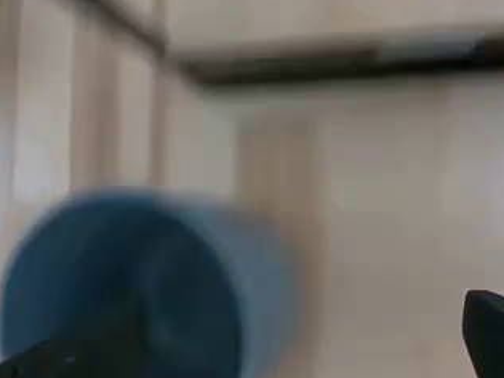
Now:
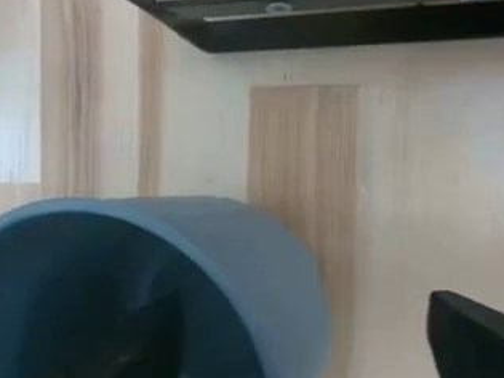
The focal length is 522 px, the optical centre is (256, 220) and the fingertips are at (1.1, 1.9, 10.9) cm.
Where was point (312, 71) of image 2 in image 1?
[283, 112]
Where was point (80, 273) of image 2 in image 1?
[108, 256]
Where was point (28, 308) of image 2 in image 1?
[70, 281]
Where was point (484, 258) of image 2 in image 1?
[418, 247]
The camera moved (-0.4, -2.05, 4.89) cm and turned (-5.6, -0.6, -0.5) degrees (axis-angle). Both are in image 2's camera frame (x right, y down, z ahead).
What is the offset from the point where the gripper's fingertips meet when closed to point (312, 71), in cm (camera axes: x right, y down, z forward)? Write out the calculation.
In image 1: (283, 112)
Lens distortion: small
With the camera's turn undone = (283, 112) rotated by (5.6, 0.6, 0.5) degrees = (290, 58)
Disparity in x = 290 - 312 = -22 px
Pixels from centre = 290 - 256 = 34 px
Depth = (focal length × move right - pixels from centre × move ahead) / disparity = (522 × (-0.4) - 34 × 4.89) / (-22) = (-208.8 - 166.26) / (-22) = -375.06 / (-22) = 17.0 cm
Right of the camera = (x - centre x) × depth / focal length = (312 - 256) × 17.0 / 522 = 1.8 cm
Down from the camera = (y - centre y) × depth / focal length = (71 - 220) × 17.0 / 522 = -4.9 cm
Offset = (right, down, depth) - fingertips = (1.8, -4.9, 17.0) - (1.1, 1.9, 10.9) = (0.7, -6.8, 6.1) cm
Between the fingers? no
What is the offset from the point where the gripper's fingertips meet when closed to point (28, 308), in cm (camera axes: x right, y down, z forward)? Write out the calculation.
In image 1: (70, 281)
Lens distortion: small
With the camera's turn undone = (70, 281) rotated by (5.6, 0.6, 0.5) degrees = (77, 228)
Disparity in y = 228 - 308 = -80 px
Pixels from centre = 228 - 220 = 8 px
Depth = (focal length × move down - pixels from centre × move ahead) / disparity = (522 × (-2.05) - 8 × 4.89) / (-80) = (-1070.1 - 39.12) / (-80) = -1109.22 / (-80) = 13.9 cm
Right of the camera = (x - centre x) × depth / focal length = (28 - 256) × 13.9 / 522 = -6.1 cm
Down from the camera = (y - centre y) × depth / focal length = (308 - 220) × 13.9 / 522 = 2.3 cm
Offset = (right, down, depth) - fingertips = (-6.1, 2.3, 13.9) - (1.1, 1.9, 10.9) = (-7.2, 0.4, 3.0) cm
Between the fingers? no
